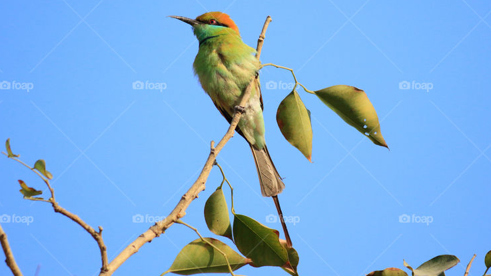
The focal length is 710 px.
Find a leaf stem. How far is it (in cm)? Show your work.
Position in the image: (69, 215)
Edges: (2, 152), (106, 269)
Apparent size = √((106 - 2)² + (269 - 152)²) = 157 px
True size ≈ 11.0 cm
Depth = focal length · true size / apparent size = 710 · 11.0 / 157 = 49.7 cm
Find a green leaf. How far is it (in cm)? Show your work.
Position in the image: (206, 259)
Edges: (172, 263), (248, 260)
Apparent size = √((248 - 172)² + (263 - 260)²) = 76 px
True size ≈ 6.2 cm
Depth = focal length · true size / apparent size = 710 · 6.2 / 76 = 57.9 cm
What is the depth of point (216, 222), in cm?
62.9
